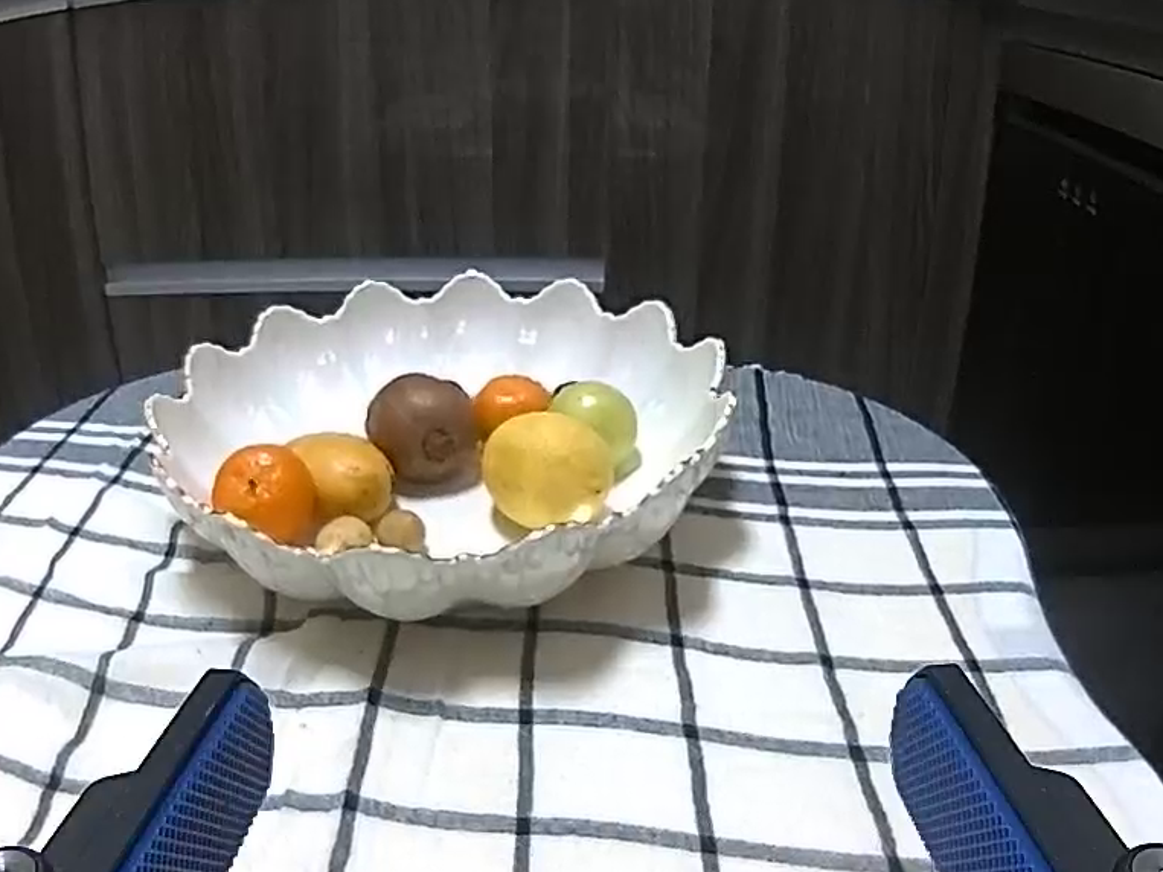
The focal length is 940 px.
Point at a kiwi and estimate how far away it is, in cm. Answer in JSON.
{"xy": [421, 432], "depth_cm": 45.2}
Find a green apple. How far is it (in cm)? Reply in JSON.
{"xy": [596, 410], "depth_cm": 46.0}
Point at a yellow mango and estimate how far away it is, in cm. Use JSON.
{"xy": [345, 473], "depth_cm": 42.4}
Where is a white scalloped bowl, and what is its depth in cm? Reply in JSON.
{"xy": [323, 368], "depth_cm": 53.4}
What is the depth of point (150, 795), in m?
0.08
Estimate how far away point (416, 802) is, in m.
0.30
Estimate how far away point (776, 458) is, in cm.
51.8
